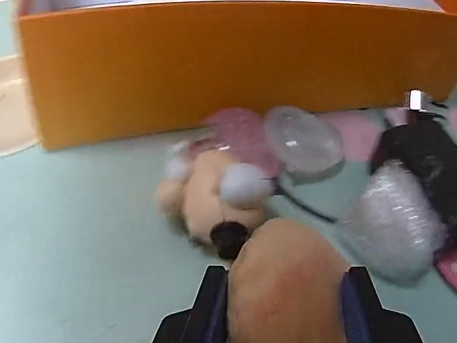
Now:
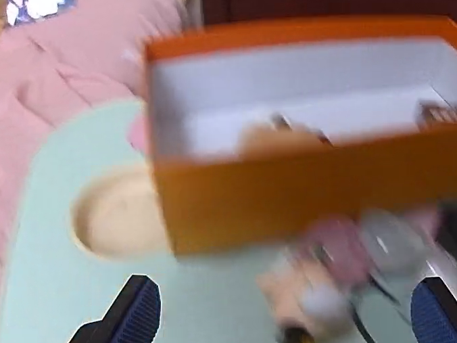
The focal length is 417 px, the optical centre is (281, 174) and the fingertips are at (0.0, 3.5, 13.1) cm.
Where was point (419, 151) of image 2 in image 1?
[335, 37]
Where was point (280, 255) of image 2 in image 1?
[172, 149]
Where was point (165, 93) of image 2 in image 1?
out of view
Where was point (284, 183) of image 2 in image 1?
[176, 56]
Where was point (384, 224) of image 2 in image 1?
[295, 122]
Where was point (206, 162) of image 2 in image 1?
[78, 11]
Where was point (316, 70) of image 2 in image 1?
out of view
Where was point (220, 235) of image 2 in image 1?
[102, 122]
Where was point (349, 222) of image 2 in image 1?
[255, 117]
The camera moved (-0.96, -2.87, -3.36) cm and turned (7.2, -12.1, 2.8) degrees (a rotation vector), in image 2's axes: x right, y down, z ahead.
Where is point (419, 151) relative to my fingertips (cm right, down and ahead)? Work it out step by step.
Same point in image 1: (335, 37)
Lens distortion: too large to triangulate
Depth ~ 20.5 cm
Right of the camera ~ 7.1 cm
Down from the camera ~ -1.2 cm
From the fingertips = (right, down, depth) - fingertips = (7.1, -1.2, 20.5) - (0.0, 3.5, 13.1) = (7.1, -4.7, 7.4) cm
Between the fingers? no
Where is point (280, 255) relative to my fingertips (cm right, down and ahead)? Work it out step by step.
Same point in image 1: (172, 149)
Lens distortion: small
With the camera's turn undone = (172, 149) rotated by (-7.2, 12.1, -2.8) degrees = (263, 205)
Parallax in y = 205 - 255 = -50 px
Pixels from centre = 205 - 174 = 31 px
Depth = (focal length * move down - pixels from centre * move ahead) / parallax = (417 * (-2.87) - 31 * (-3.36)) / (-50) = (-1196.79 - (-104.16)) / (-50) = -1092.63 / (-50) = 21.9 cm
Right of the camera = (x - centre x) * depth / focal length = (280 - 281) * 21.9 / 417 = -0.1 cm
Down from the camera = (y - centre y) * depth / focal length = (255 - 174) * 21.9 / 417 = 4.3 cm
From the fingertips = (right, down, depth) - fingertips = (-0.1, 4.3, 21.9) - (0.0, 3.5, 13.1) = (-0.1, 0.8, 8.8) cm
Between the fingers? no
